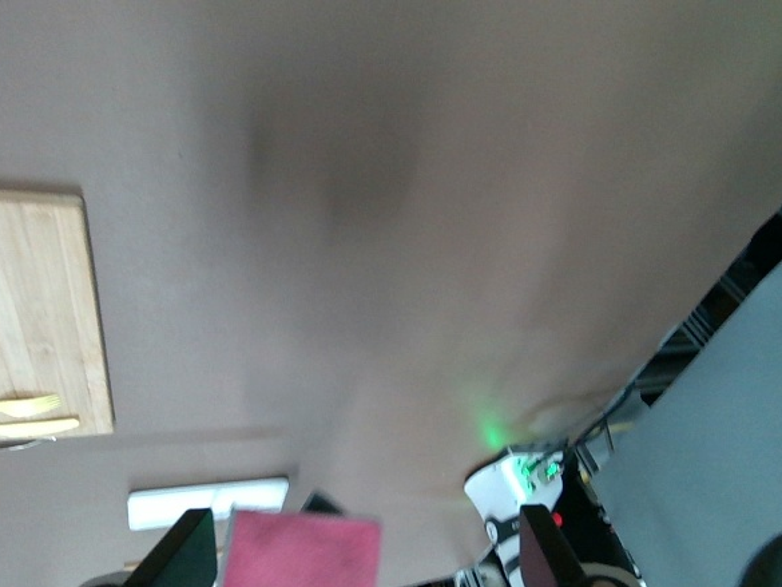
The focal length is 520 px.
Left or right: which way must the jaws travel to line up with the magenta-red cloth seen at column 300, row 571? Left
Does the hand have to go higher or lower in its camera image to point at the magenta-red cloth? Down
Project the fingertip-to-magenta-red cloth vector onto the approach axis: how long is it? Roughly 9.2 cm
